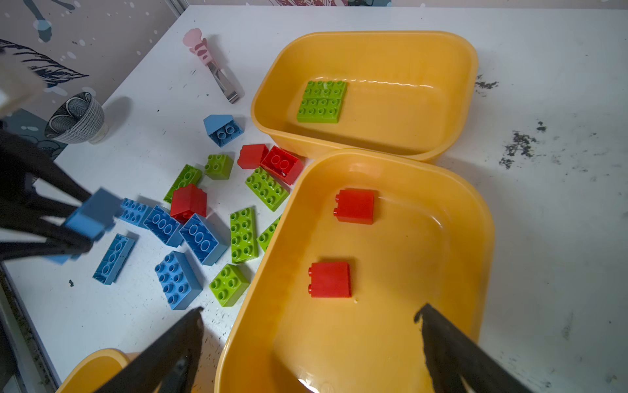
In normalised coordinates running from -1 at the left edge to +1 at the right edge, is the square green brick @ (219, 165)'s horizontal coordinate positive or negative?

negative

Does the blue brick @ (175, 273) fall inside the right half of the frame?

no

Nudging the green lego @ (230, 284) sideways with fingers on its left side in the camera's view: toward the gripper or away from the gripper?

toward the gripper

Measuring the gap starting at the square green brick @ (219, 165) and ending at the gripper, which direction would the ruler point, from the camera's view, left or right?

right

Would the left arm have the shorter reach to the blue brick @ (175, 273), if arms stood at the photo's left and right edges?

yes

